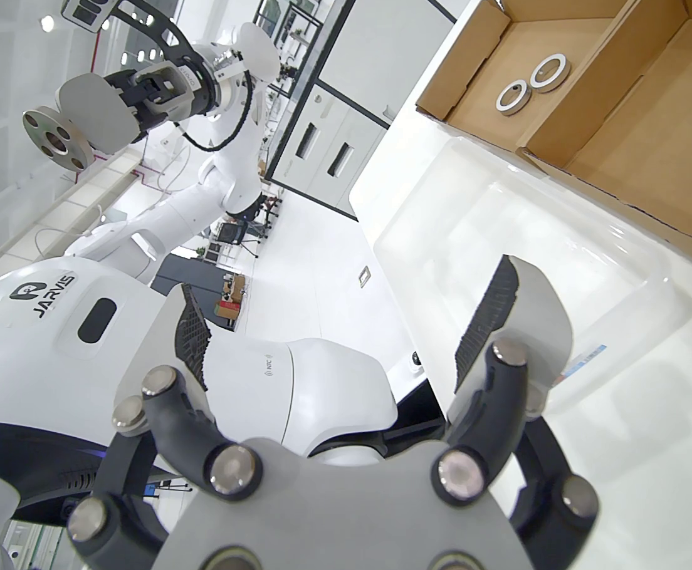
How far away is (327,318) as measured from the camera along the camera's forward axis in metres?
2.592

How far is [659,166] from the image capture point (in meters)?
0.247

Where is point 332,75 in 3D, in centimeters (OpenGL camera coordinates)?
(-4.8, 62.5, -84.4)

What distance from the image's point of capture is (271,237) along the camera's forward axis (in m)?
4.856

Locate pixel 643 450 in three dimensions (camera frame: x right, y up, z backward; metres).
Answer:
(0.227, -0.128, -0.215)

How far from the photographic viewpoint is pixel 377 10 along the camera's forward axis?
0.764 meters

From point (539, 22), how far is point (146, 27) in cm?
55.4

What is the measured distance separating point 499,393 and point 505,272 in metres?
0.041

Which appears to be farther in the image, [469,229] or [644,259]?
[469,229]

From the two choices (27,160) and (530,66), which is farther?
(27,160)

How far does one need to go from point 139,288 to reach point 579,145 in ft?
1.967

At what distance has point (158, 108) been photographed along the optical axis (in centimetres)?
26.4

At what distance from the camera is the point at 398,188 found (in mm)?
679

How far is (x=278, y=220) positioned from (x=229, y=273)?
111.2 cm

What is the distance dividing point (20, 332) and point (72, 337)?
0.044 meters

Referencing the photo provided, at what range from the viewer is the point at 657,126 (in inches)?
9.96

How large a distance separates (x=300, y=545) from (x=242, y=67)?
1.387 feet

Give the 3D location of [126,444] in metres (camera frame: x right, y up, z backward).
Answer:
(-0.053, -0.039, -0.073)

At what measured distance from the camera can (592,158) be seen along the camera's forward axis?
12.01 inches

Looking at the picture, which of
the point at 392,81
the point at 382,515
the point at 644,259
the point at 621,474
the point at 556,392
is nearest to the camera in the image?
the point at 382,515

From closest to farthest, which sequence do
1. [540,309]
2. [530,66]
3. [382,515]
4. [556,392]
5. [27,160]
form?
[382,515] < [540,309] < [556,392] < [530,66] < [27,160]

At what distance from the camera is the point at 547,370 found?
0.250 feet

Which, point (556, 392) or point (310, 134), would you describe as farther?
point (310, 134)
